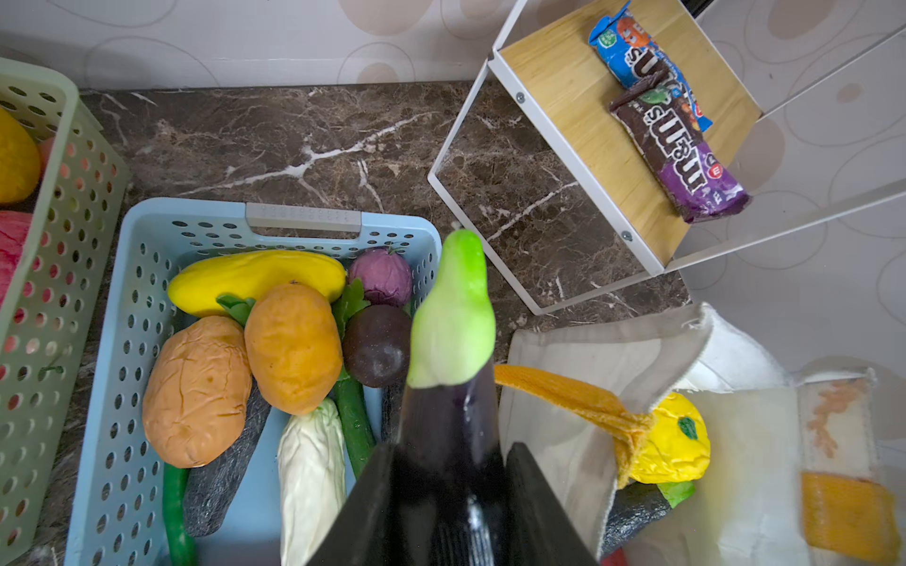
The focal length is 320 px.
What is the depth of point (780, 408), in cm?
21.1
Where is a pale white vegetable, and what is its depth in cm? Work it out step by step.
Pixel: (309, 453)
Edge pixels: (280, 483), (344, 481)
Size in pixels = sqrt((344 - 280)^2 + (483 - 481)^2) = 64 px
Real size ≈ 4.4 cm
Depth = focal length * real size / size in pixels = 320 * 4.4 / 64 = 22.0 cm
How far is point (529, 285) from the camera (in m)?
0.39
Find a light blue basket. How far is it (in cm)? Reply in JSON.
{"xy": [174, 230], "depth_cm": 22.4}
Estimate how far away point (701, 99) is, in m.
0.32
